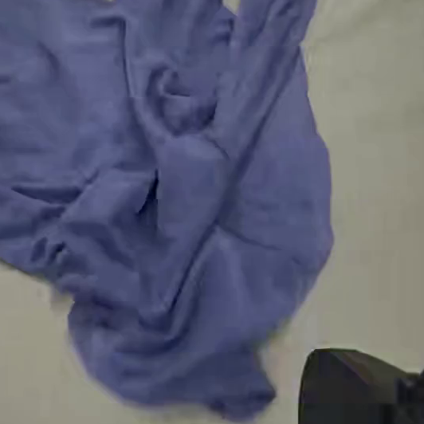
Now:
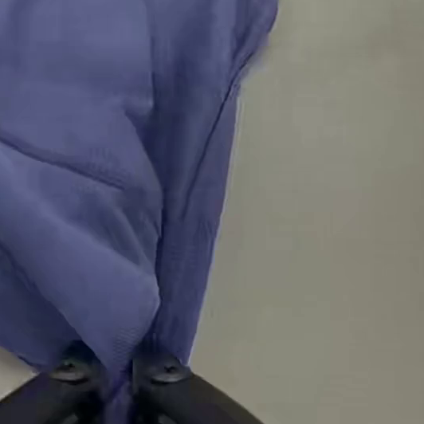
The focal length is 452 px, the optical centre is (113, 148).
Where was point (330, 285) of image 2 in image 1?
[416, 367]
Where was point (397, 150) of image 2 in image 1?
out of view
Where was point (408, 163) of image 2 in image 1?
out of view
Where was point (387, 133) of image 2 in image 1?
out of view
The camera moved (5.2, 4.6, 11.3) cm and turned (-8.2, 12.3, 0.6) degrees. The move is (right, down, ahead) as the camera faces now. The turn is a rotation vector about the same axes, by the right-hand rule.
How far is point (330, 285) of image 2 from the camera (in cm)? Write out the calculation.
In image 1: (416, 367)
Lens distortion: too large to triangulate
Depth ≈ 17.8 cm
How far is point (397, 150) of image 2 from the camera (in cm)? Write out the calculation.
In image 1: out of view, so can't triangulate
Depth ≈ 21.2 cm
